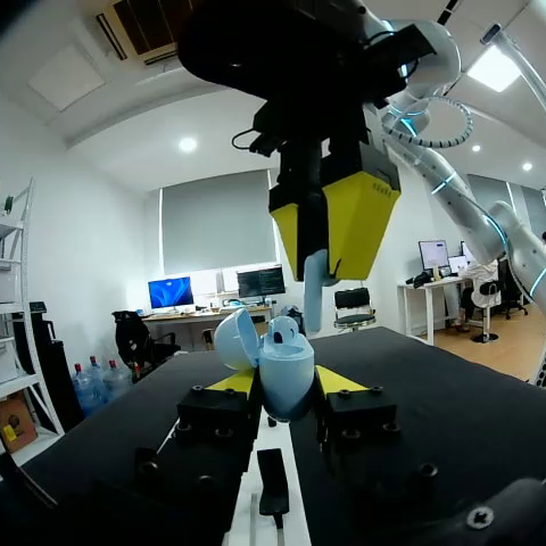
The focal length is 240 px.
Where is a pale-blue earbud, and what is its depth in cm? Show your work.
Position in the image: (313, 290)
Opposite edges: (313, 332), (316, 253)
Apparent span = √((316 − 313)² + (332 − 253)²) = 79 px
Actual span ≈ 3.2 cm
Depth = focal length × actual span ÷ apparent span = 240 × 3.2 ÷ 79 = 9.7 cm
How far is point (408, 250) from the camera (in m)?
2.659
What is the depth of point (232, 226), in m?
2.736
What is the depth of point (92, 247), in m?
1.862
